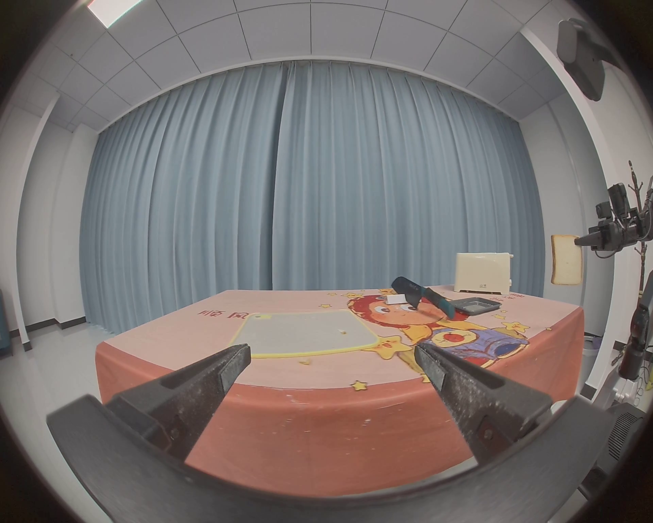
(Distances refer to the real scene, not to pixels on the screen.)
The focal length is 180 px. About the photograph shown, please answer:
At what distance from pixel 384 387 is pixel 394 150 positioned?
1585mm

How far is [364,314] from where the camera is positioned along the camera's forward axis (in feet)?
1.41

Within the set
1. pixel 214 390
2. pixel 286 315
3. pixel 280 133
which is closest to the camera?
pixel 214 390

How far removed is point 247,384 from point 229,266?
120.2 centimetres

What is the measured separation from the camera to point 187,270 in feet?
3.93

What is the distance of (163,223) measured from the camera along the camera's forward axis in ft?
3.85

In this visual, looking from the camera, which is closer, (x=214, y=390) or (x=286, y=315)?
(x=214, y=390)

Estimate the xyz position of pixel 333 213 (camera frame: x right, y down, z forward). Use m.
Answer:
(0.055, -0.327, 1.214)

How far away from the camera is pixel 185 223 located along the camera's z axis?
1.19 metres

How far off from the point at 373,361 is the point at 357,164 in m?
1.32

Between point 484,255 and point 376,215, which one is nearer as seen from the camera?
point 484,255

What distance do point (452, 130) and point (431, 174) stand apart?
0.66 metres

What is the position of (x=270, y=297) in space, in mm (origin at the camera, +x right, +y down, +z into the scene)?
(-195, 135, 611)

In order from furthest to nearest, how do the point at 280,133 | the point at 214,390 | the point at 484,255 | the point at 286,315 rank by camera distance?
the point at 280,133 > the point at 484,255 > the point at 286,315 > the point at 214,390

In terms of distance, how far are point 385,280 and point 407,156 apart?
1.02m

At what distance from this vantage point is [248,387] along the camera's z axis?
0.550ft

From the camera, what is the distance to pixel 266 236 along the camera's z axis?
3.948ft

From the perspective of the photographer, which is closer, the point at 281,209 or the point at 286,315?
the point at 286,315

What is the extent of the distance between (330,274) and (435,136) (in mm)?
1568

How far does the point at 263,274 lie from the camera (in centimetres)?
119.8

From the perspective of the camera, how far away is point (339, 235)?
48.67 inches

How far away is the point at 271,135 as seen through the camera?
117.5 centimetres

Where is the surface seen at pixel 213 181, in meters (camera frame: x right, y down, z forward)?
(-0.875, -0.613, 1.182)
